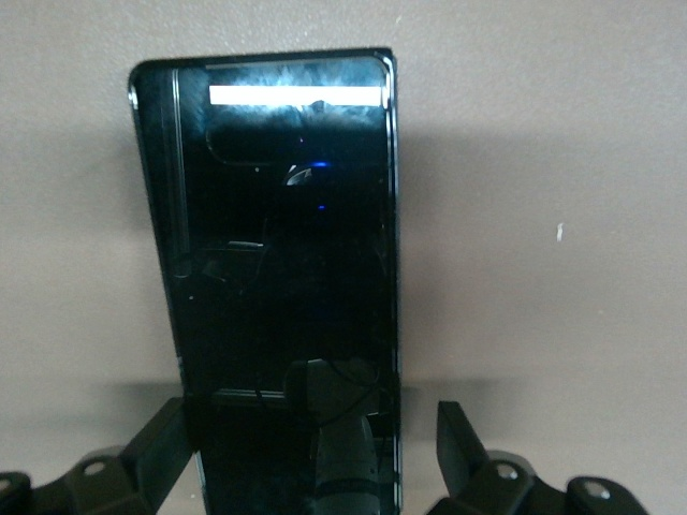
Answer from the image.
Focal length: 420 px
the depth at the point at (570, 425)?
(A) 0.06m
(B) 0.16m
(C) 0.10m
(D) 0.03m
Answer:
(B)
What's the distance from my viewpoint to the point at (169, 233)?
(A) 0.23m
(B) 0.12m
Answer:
(B)
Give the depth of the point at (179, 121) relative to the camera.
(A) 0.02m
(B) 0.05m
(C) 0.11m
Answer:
(C)
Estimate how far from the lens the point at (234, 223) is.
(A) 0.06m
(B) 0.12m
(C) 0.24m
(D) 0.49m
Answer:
(B)
